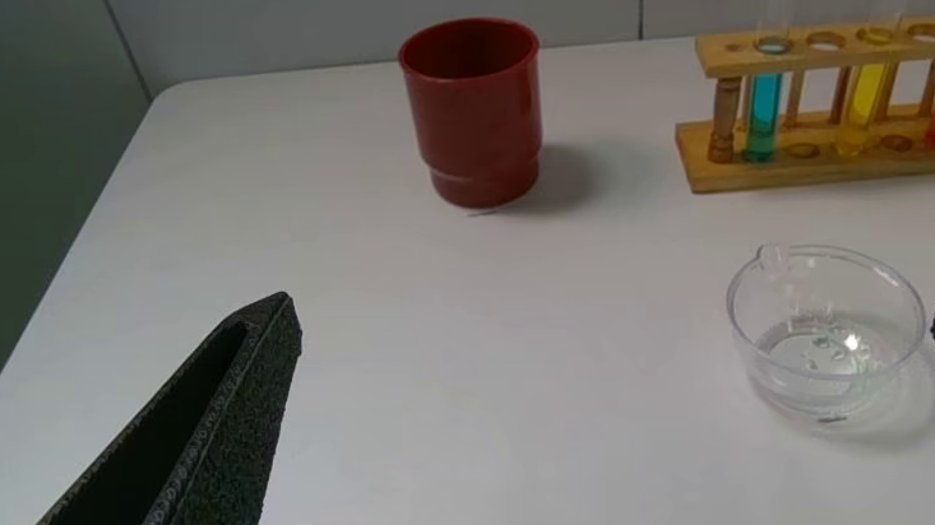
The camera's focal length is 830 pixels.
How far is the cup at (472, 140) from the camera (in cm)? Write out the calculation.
Real size: about 11.6 cm
Opposite edges: (467, 18), (475, 208)
Apparent size = sqrt((475 - 467)^2 + (208 - 18)^2) = 190 px
Depth = focal length * real size / apparent size = 830 * 11.6 / 190 = 50.7 cm
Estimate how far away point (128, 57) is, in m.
0.66
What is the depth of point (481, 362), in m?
0.42
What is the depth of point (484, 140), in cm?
48.0
